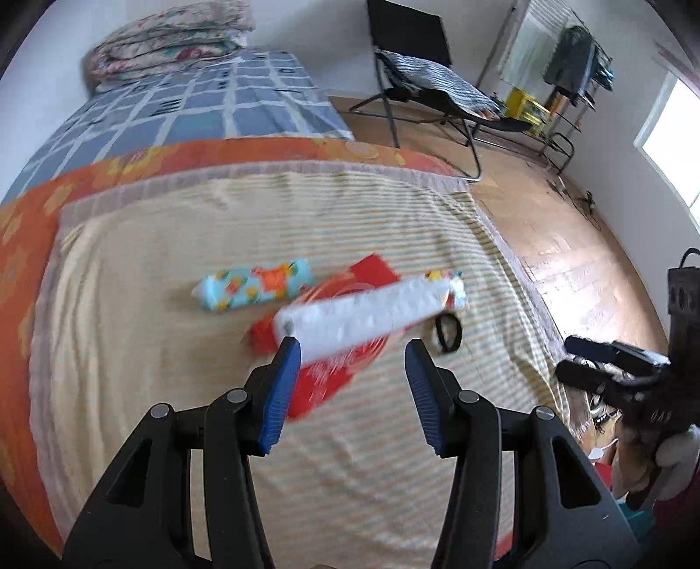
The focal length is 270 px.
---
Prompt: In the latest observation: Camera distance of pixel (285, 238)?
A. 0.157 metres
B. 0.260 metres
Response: B.

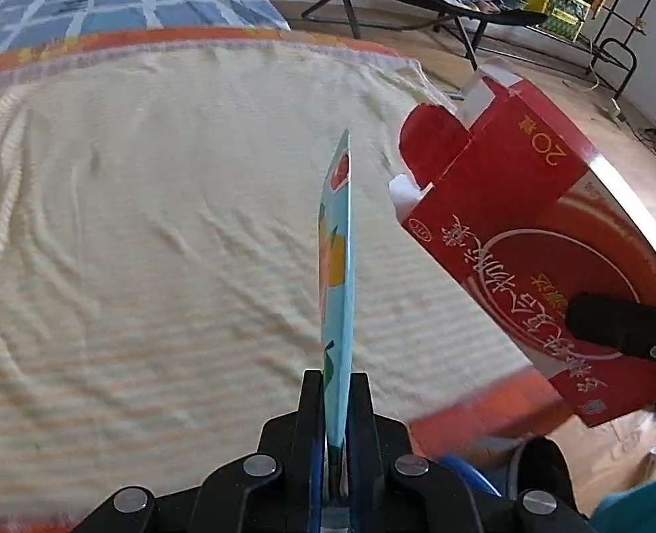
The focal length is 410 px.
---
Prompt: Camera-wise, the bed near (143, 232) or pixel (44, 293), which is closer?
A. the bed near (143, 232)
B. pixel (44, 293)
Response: B.

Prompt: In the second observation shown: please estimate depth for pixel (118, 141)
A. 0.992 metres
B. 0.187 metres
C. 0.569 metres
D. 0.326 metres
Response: D.

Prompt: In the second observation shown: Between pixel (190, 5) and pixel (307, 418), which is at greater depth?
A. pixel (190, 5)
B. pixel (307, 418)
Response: A.

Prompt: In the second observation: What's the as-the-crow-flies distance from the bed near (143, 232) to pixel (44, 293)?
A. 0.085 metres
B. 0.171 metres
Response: A.

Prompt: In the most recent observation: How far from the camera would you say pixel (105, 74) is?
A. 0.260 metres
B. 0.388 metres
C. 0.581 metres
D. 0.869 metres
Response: B.

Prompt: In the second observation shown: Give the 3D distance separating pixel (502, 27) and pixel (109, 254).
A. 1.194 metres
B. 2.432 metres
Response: B.

